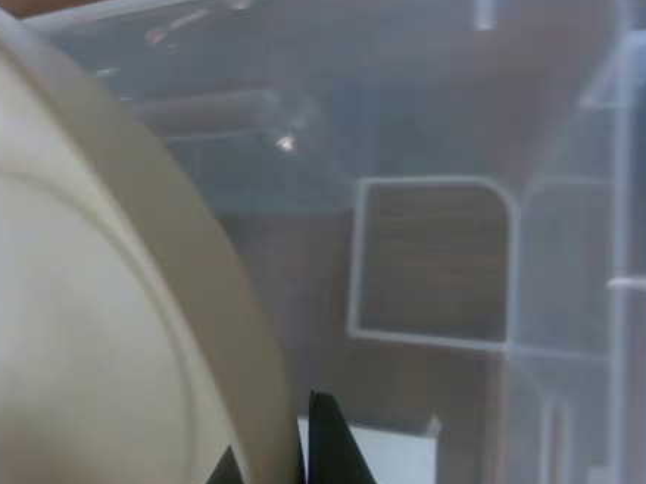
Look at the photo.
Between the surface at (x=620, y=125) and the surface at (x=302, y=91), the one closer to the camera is the surface at (x=620, y=125).
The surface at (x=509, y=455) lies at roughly 204 millimetres from the camera.
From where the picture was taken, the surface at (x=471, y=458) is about 207 millimetres away.
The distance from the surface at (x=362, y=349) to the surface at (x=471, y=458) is 64 millimetres.
